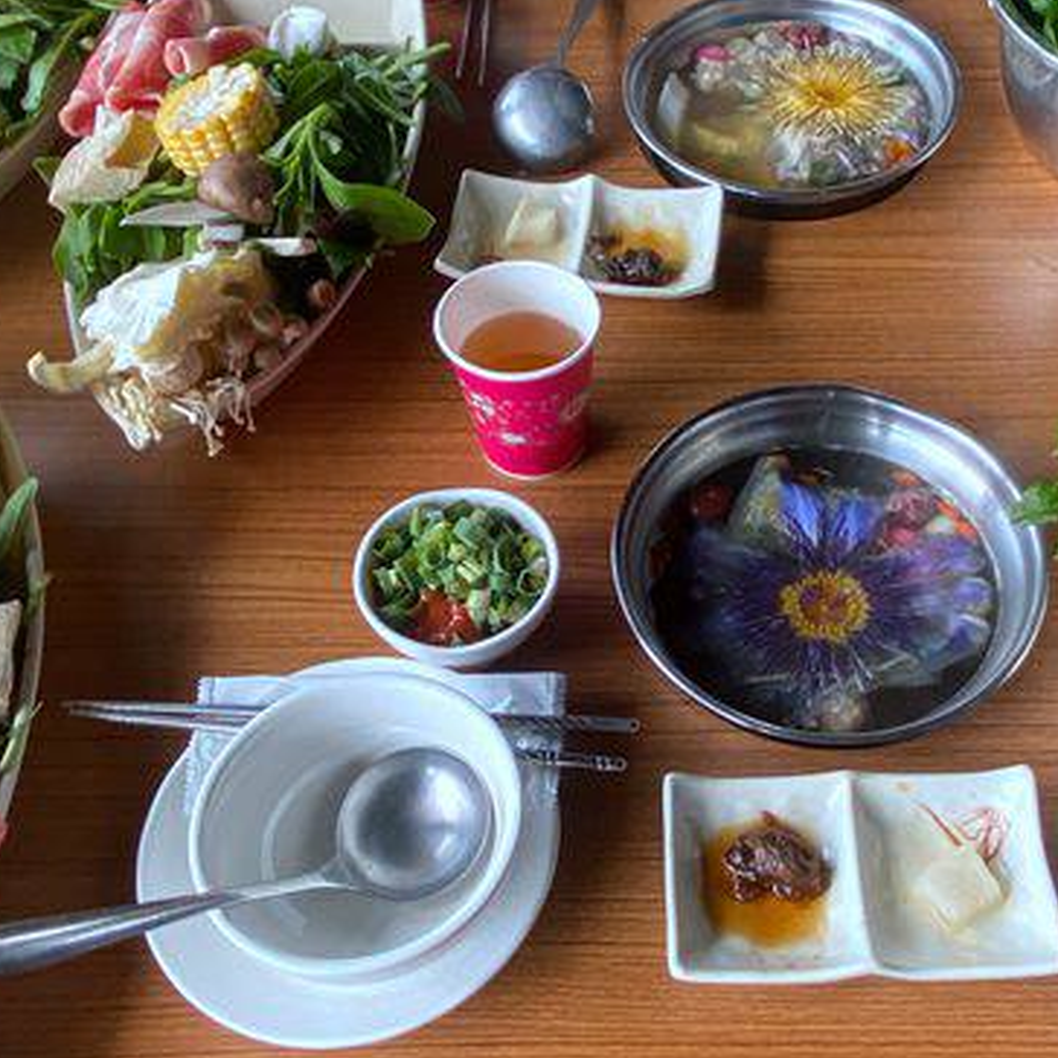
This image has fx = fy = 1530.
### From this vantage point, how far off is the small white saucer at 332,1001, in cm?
Around 53.6 cm

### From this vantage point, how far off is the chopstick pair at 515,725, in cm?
Around 60.1 cm

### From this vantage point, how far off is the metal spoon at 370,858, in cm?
Around 56.5 cm

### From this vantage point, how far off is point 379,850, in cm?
Around 56.8 cm

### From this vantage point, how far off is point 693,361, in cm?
Around 74.2 cm

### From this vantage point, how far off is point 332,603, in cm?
Around 65.9 cm

